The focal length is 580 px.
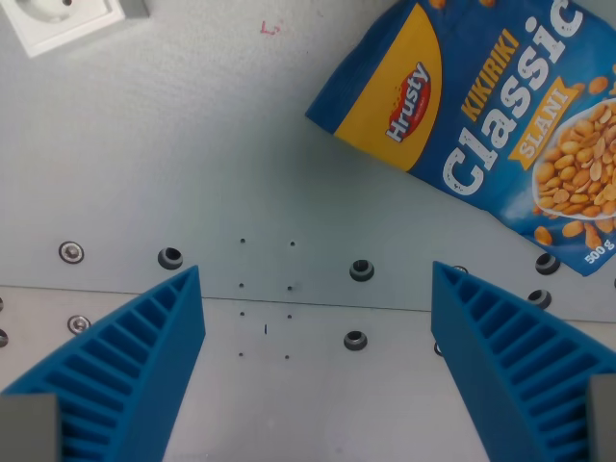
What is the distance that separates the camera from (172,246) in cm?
35.2

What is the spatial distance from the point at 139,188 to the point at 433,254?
0.588ft

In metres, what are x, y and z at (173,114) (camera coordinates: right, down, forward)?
(-0.075, -0.067, 0.319)

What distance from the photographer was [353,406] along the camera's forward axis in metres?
0.41

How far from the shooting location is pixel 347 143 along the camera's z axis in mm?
311

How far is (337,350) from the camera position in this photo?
38.5cm

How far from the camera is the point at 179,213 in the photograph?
0.34 m

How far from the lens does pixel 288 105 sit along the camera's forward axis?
0.32m

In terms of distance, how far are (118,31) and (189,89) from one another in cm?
4.4

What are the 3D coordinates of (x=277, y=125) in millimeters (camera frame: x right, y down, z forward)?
(-19, -62, 323)

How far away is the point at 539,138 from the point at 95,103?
237 millimetres

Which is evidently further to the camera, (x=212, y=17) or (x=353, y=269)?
(x=353, y=269)

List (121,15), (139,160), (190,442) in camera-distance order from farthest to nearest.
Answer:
1. (190,442)
2. (139,160)
3. (121,15)

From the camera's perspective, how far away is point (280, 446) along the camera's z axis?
0.42 meters

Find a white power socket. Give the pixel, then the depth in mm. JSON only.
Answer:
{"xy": [58, 21], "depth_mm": 271}

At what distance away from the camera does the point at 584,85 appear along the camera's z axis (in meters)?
0.29

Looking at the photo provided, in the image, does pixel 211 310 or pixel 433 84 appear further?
pixel 211 310

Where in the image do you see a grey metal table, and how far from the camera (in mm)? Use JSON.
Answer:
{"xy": [193, 163], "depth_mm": 330}

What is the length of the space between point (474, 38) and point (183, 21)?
147 mm
